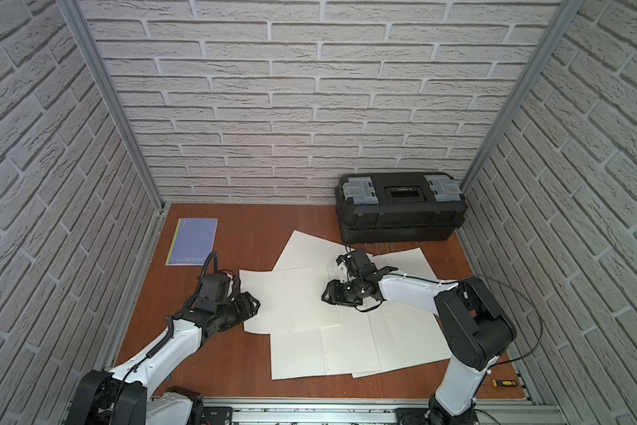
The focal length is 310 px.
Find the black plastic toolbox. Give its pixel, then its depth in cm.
(372, 207), 99.4 cm
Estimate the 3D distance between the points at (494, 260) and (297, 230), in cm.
66.9
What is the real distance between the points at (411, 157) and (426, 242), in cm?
31.1
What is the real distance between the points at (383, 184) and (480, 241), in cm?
41.5
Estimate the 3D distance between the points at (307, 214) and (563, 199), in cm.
74.7
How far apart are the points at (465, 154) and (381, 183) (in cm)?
33.4
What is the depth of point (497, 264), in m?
1.008
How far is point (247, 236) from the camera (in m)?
1.135
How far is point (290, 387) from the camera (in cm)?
81.0
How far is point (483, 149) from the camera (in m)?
1.048
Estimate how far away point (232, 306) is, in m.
0.772
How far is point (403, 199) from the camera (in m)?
1.001
